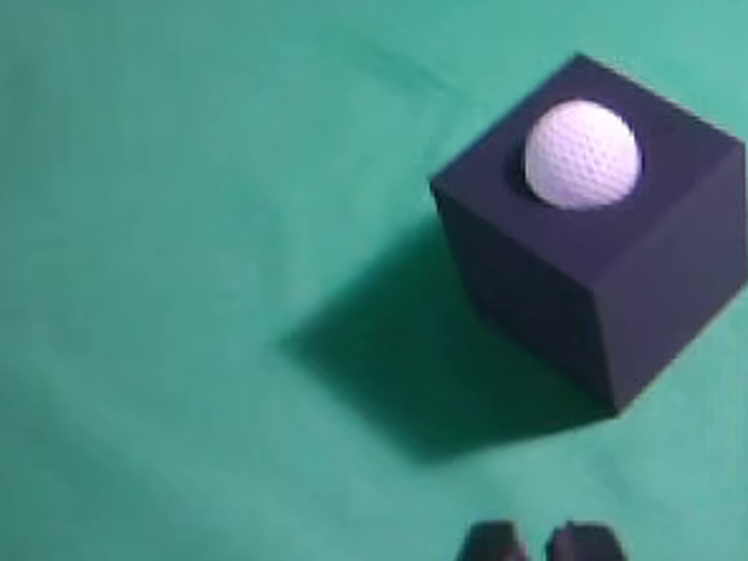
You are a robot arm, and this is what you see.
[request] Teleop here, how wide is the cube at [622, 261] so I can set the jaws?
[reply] 10.9 centimeters
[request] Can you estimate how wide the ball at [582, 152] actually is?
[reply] 3.9 centimeters
